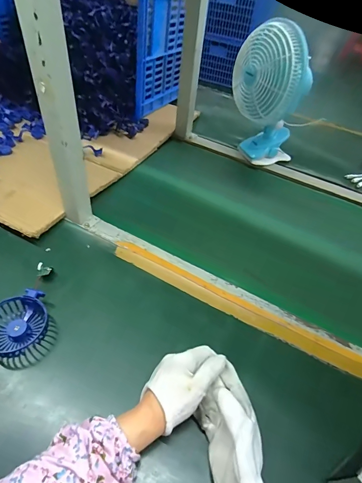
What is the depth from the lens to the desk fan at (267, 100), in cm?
75.6
